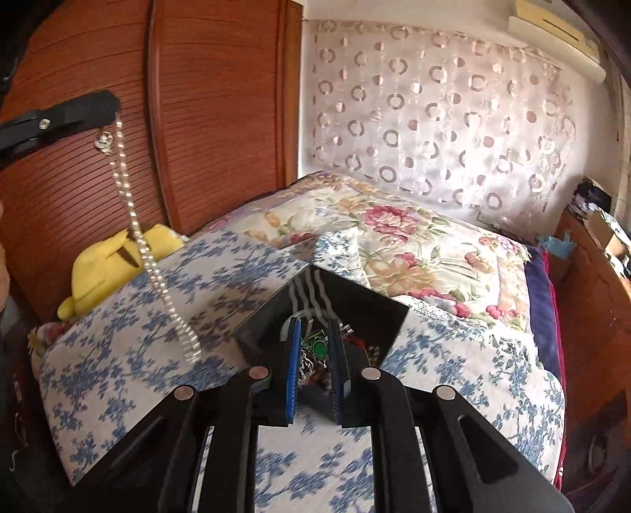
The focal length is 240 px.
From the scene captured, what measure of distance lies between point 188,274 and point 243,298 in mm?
115

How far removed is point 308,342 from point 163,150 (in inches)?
33.77

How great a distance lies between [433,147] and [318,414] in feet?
6.50

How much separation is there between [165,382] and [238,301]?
0.15m

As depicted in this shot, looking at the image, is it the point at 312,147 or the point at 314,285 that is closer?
the point at 314,285

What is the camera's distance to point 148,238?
0.56 m

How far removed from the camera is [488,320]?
1.950 ft

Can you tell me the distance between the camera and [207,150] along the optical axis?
0.86 metres

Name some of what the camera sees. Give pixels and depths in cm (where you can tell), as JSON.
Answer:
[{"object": "yellow plush toy", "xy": [114, 261], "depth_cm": 49.3}, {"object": "pearl necklace", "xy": [158, 276]}, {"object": "blue floral spread", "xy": [118, 336], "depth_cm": 24.7}, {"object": "flowered quilt", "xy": [394, 233], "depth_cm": 101.3}, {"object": "wooden wardrobe", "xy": [99, 59]}]

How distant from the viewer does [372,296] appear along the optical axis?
10.05 inches

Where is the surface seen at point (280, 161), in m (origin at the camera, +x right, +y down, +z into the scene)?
(-0.191, -0.600, 1.295)

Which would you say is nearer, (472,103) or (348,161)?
(472,103)

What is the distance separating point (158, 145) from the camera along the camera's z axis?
0.65m

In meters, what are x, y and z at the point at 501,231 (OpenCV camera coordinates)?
(1.513, -0.285, 1.517)

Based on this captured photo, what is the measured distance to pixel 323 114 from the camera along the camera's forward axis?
1.89 metres

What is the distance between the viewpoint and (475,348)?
0.25 m

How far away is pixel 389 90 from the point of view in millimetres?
1494

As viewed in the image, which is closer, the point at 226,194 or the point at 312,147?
the point at 226,194
